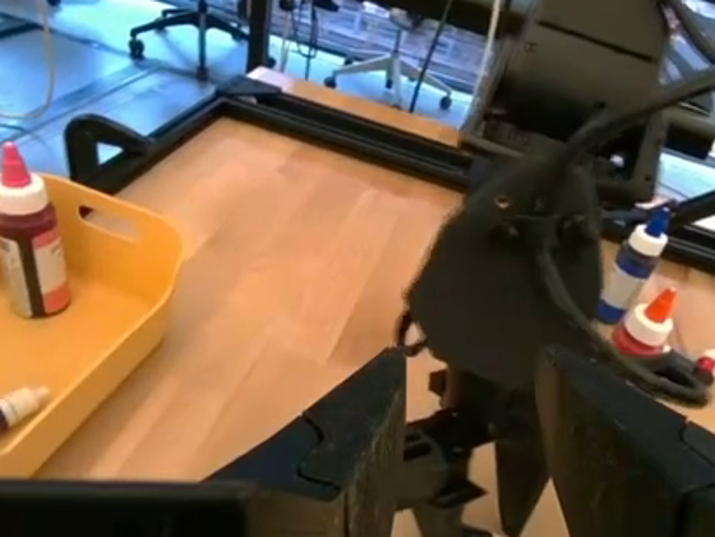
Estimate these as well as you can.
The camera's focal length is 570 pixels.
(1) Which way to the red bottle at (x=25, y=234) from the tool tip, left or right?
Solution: Should be left.
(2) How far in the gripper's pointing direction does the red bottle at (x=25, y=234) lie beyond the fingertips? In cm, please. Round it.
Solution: Close to 23 centimeters.
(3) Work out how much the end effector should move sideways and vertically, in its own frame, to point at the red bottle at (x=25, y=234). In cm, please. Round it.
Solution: It's 25 centimeters left and 4 centimeters down.
